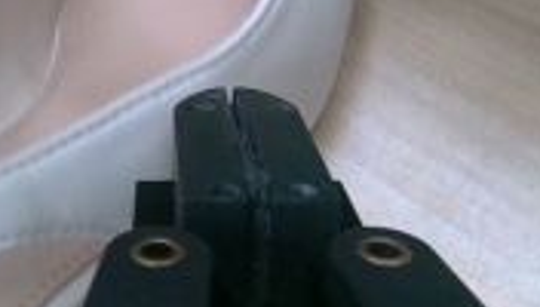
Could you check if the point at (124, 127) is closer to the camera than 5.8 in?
yes

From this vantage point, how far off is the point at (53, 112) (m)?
roughly 0.16 m

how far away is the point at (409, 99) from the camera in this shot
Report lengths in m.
roughly 0.15 m

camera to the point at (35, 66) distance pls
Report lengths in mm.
roughly 167 mm

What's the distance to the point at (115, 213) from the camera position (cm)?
roughly 11 cm

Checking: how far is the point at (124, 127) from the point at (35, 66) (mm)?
roughly 72 mm

